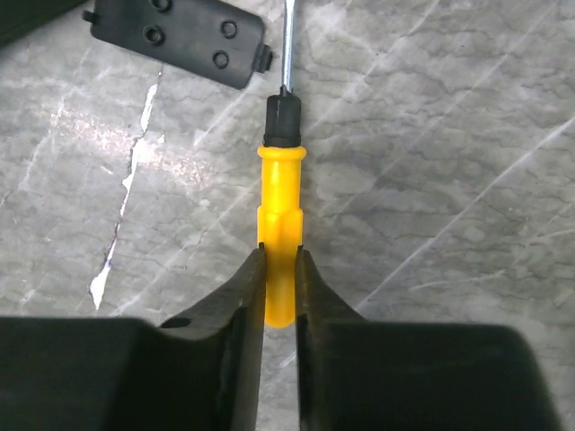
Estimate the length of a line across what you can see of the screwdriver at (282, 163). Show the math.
True size: about 1.5 cm
Endpoints: (262, 163), (300, 164)
Size in pixels = sqrt((300 - 262)^2 + (164 - 163)^2) = 38 px
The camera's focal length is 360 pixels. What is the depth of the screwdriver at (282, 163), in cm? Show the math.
Distance from the camera = focal length * true size / size in pixels = 360 * 1.5 / 38 = 14.2 cm
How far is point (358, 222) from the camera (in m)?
0.160
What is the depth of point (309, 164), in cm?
15.1
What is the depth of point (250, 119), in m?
0.145
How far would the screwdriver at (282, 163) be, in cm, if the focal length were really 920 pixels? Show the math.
Distance from the camera = focal length * true size / size in pixels = 920 * 1.5 / 38 = 36.3 cm
